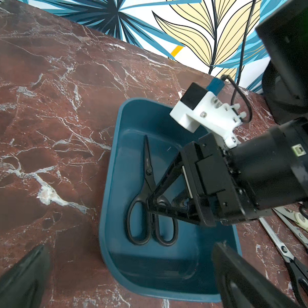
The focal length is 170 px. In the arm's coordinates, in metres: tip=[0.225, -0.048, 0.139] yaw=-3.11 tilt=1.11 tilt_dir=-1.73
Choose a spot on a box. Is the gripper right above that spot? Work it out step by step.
Box: at (113, 160)
Going straight down, the gripper lands at: (102, 262)
Offset right in the picture ≈ 0.004 m
Offset up in the picture ≈ 0.097 m
Picture right, in the arm's axes = (cos(yaw), sin(yaw)) = (cos(-3.11), sin(-3.11)) = (-1.000, -0.032)
Picture up, in the arm's axes = (-sin(yaw), cos(yaw)) = (0.032, -1.000)
Move = offset right × picture right + offset up × picture up = 0.004 × (-1.000, -0.032) + 0.097 × (0.032, -1.000) = (-0.001, -0.097) m
Goal = tip + move = (0.225, -0.048) + (-0.001, -0.097) = (0.224, -0.145) m
Distance to move = √((-0.001)² + (-0.097)²) = 0.097 m
Lined up (within 0.02 m)? 0.097 ≥ 0.02, so no
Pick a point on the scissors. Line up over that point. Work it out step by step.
Scissors: at (147, 186)
Going straight down, the gripper lands at: (102, 262)
Offset right in the picture ≈ 0.074 m
Offset up in the picture ≈ 0.101 m
Picture right, in the arm's axes = (cos(yaw), sin(yaw)) = (cos(-3.11), sin(-3.11)) = (-1.000, -0.032)
Picture up, in the arm's axes = (-sin(yaw), cos(yaw)) = (0.032, -1.000)
Move = offset right × picture right + offset up × picture up = 0.074 × (-1.000, -0.032) + 0.101 × (0.032, -1.000) = (-0.071, -0.103) m
Goal = tip + move = (0.225, -0.048) + (-0.071, -0.103) = (0.154, -0.151) m
Distance to move = √((-0.071)² + (-0.103)²) = 0.125 m
Lined up before the move (within 0.02 m)? 0.125 ≥ 0.02, so no
